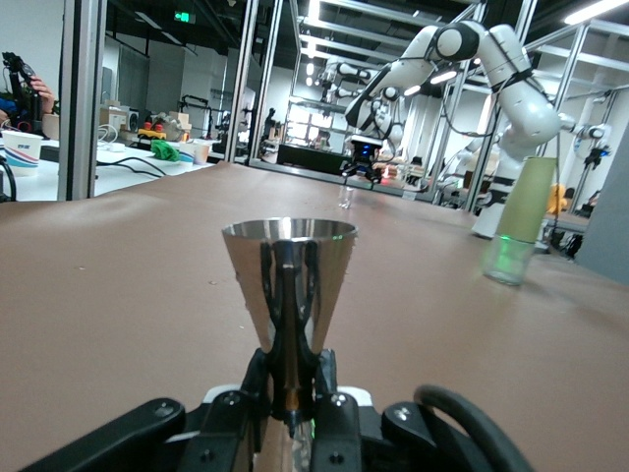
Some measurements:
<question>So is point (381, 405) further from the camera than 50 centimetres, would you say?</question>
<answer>no</answer>
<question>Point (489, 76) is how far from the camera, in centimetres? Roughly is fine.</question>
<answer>110 centimetres</answer>
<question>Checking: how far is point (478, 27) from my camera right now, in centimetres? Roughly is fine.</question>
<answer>107 centimetres</answer>
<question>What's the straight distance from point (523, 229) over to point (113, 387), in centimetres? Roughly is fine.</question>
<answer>67 centimetres</answer>
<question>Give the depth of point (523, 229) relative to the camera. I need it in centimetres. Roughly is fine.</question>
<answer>67 centimetres</answer>
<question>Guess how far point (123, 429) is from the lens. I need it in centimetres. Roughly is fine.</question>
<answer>10 centimetres</answer>
